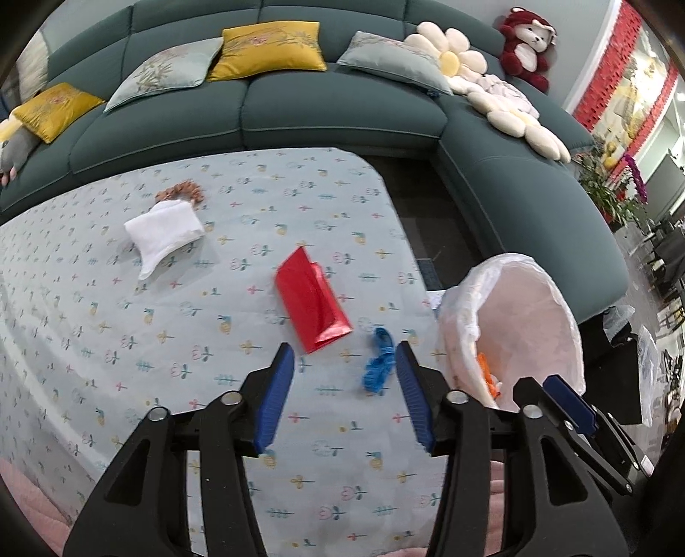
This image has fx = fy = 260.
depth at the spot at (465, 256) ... 94.9 centimeters.
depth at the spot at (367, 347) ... 26.0 centimeters.
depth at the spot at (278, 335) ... 25.2 centimeters.
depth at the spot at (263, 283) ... 27.8 centimeters.
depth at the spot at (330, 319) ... 22.5 centimeters.
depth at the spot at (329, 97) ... 68.1 centimeters.
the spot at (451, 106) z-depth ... 81.4 centimeters.
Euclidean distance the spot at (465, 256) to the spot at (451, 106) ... 61.1 centimeters.
